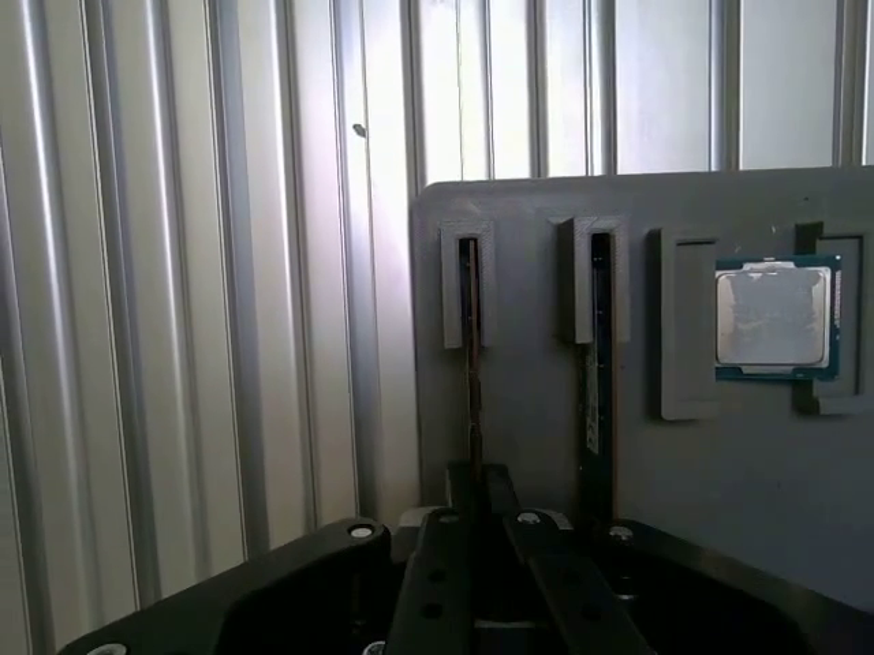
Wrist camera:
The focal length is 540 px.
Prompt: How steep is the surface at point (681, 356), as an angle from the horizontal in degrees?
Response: about 1 deg

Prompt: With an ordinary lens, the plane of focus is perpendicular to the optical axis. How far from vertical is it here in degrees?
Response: about 86 deg

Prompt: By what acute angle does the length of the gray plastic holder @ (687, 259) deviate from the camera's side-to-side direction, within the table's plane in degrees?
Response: about 89 deg

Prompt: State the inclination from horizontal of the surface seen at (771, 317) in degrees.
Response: about 10 deg

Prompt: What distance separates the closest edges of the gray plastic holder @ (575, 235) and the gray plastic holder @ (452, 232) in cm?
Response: about 1.9 cm

